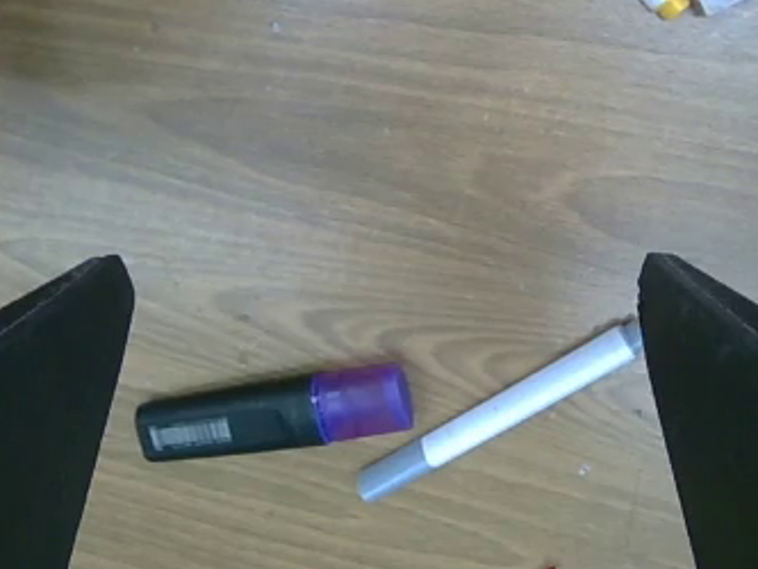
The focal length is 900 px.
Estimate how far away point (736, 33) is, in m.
0.307
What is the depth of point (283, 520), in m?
0.354
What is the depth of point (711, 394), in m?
0.114
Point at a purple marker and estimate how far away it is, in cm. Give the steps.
Location: (306, 410)
Opposite edges: (140, 434), (410, 396)
Apparent size = √((410 − 140)² + (434 − 396)²) = 273 px
Actual size ≈ 10.6 cm
Distance from the camera = focal length × actual size / apparent size = 900 × 10.6 / 273 = 34.9 cm
